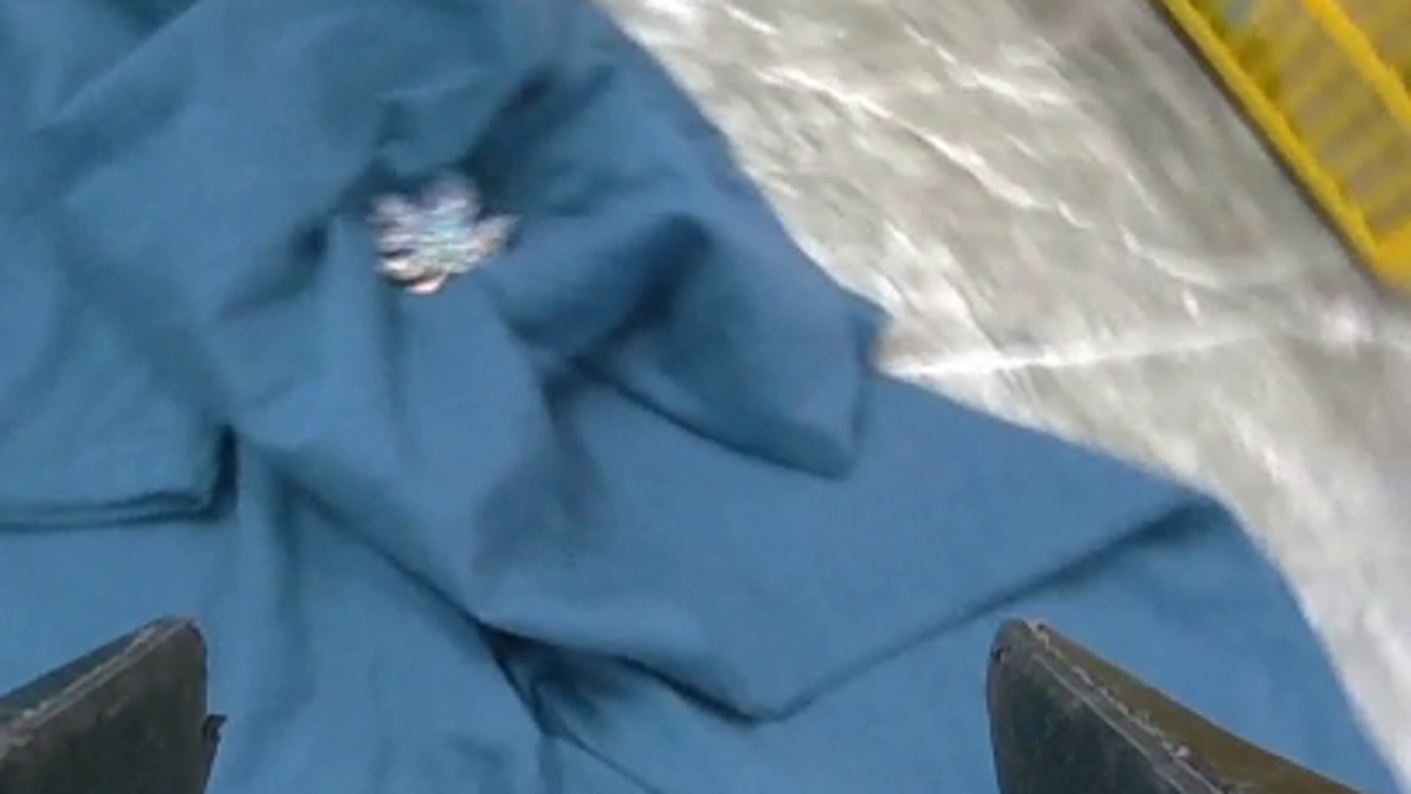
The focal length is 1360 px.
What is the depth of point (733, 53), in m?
0.466
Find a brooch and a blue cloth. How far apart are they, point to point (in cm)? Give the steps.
Brooch: pixel (436, 233), depth ≈ 39.3 cm
Blue cloth: pixel (598, 595), depth ≈ 36.0 cm
Gap in the image plane ≈ 11.3 cm
Depth gap = 39.3 - 36.0 = 3.3 cm
Straight-line distance = √(gap in the image plane² + depth gap²) = √(11.3² + 3.3²) = 11.8 cm
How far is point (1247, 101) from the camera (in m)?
0.471
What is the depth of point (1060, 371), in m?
0.440
